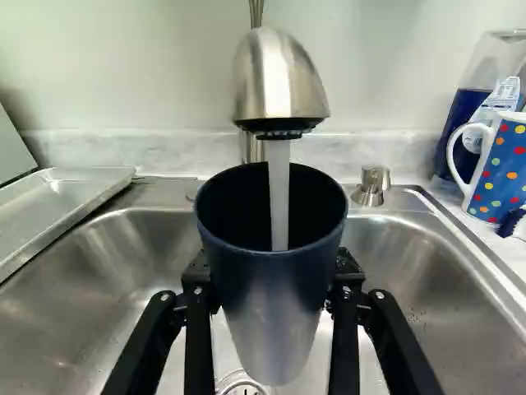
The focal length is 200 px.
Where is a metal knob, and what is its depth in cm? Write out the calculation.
Location: (371, 186)
Edges: (364, 206), (380, 165)
Apparent span = sqrt((380 - 364)^2 + (206 - 165)^2) = 44 px
Physical span ≈ 7.0 cm
Distance from the camera = focal length * physical span / apparent span = 200 * 7.0 / 44 = 31.8 cm
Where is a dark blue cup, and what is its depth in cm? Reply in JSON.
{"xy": [268, 309], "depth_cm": 8.9}
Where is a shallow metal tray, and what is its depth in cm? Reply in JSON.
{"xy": [70, 202], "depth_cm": 35.4}
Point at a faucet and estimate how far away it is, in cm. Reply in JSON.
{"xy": [278, 79], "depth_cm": 8.8}
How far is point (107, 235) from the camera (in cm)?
32.1
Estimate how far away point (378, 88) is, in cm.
34.7
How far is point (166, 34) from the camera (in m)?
0.323
